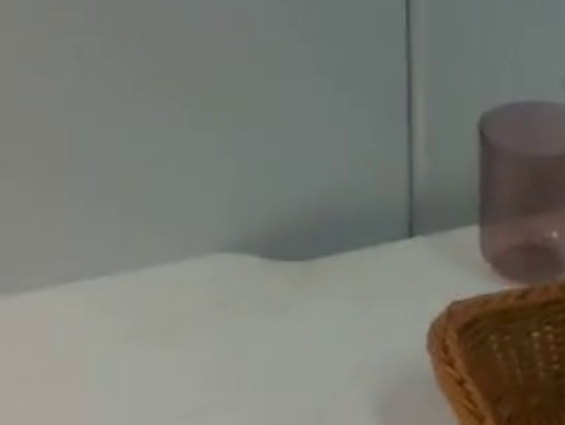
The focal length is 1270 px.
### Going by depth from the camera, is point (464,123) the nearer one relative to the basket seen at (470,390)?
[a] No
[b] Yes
a

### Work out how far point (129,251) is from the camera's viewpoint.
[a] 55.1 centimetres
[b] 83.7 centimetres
b

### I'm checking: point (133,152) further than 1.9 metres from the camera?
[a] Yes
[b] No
b

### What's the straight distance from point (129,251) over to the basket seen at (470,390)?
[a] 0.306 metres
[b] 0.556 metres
a

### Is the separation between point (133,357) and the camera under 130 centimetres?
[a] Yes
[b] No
a

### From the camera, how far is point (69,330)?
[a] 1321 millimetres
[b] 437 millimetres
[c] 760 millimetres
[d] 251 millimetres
c

